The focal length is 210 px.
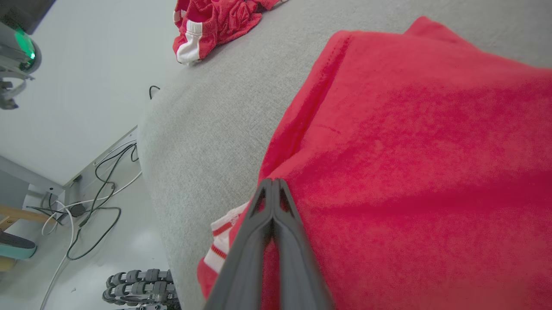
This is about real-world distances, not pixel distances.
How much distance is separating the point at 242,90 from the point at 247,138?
0.070 m

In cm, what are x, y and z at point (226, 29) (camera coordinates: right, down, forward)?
(-7.3, -19.0, 31.7)

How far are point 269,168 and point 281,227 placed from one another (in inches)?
1.90

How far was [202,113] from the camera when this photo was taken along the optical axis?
228 mm

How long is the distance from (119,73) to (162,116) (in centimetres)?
68.5

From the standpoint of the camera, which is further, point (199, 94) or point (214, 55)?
point (214, 55)

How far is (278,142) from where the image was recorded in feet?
0.376

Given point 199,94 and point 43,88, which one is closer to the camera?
point 199,94

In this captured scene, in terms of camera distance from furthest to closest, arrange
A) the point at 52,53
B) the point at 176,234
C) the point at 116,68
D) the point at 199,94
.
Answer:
the point at 116,68
the point at 52,53
the point at 199,94
the point at 176,234

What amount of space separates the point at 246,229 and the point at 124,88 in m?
0.947

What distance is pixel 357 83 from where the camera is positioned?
10.1 centimetres

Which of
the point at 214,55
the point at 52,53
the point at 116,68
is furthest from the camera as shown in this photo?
the point at 116,68

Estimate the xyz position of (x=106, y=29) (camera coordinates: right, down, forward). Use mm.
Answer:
(-566, -423, 685)

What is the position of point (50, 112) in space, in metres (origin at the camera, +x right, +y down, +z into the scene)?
(-0.747, -0.143, 0.671)

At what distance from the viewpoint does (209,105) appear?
0.755 ft

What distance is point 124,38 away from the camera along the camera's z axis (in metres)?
0.733

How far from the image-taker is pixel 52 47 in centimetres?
60.6

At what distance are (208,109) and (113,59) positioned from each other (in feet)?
2.521

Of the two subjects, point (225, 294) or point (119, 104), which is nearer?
point (225, 294)

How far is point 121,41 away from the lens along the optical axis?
730 mm

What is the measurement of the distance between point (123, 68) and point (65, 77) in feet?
0.571

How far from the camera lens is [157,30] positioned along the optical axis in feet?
2.613

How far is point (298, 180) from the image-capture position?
9.9cm
